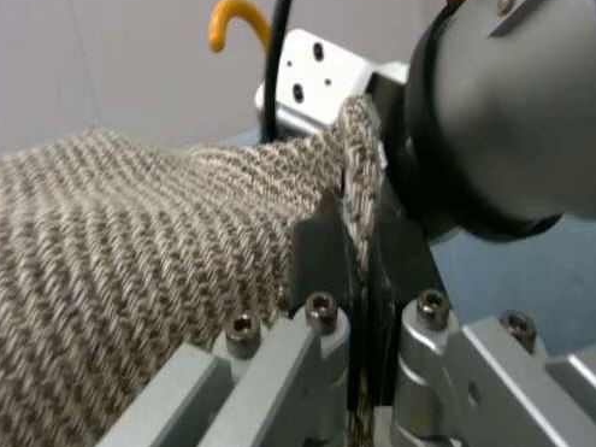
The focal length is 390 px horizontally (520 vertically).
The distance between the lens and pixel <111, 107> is 70.4 centimetres.
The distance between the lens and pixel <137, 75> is 71.1 centimetres.
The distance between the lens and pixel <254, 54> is 77.2 centimetres.
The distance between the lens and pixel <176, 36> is 72.4 centimetres.
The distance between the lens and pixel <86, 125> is 69.9 centimetres.
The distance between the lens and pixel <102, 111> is 70.1 centimetres.
